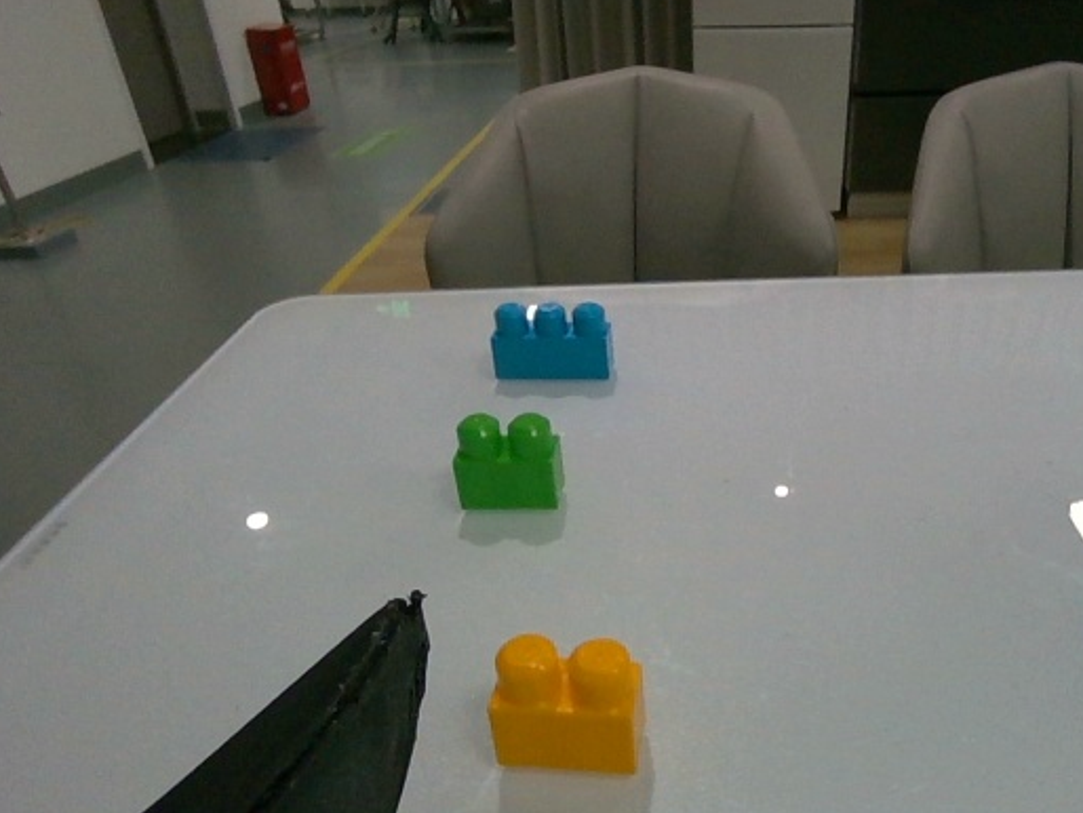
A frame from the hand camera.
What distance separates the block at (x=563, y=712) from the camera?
Maybe 14.0 inches.
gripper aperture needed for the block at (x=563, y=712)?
2.6 inches wide.
